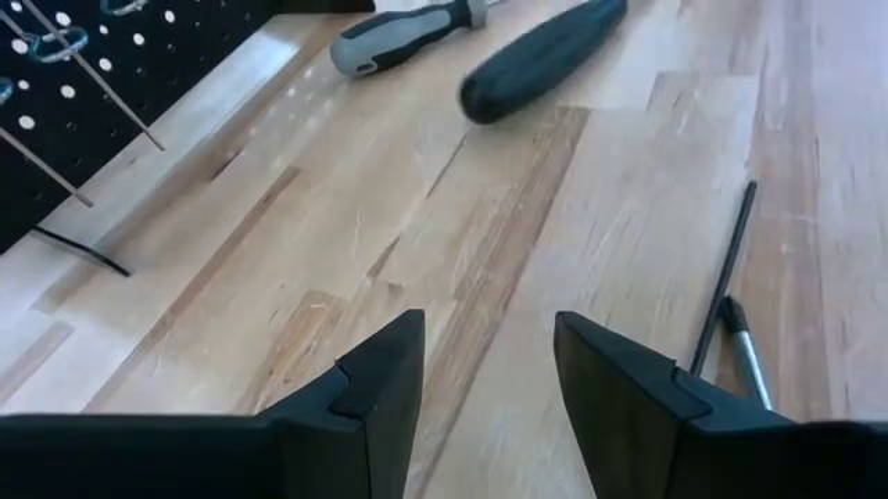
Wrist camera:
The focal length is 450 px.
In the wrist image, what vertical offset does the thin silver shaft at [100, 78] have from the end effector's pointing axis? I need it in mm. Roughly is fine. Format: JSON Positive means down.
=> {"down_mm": -62}
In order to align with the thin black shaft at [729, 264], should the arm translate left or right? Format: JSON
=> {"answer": "right"}
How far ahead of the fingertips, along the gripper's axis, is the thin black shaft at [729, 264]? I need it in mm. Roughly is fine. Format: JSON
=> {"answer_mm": 50}
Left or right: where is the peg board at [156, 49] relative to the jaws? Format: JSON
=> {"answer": "left"}
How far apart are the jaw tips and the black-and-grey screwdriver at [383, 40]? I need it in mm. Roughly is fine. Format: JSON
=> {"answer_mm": 228}
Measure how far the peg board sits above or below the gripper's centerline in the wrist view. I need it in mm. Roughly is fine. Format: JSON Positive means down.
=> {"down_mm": -80}
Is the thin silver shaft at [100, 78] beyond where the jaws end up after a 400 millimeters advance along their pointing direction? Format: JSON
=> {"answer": false}
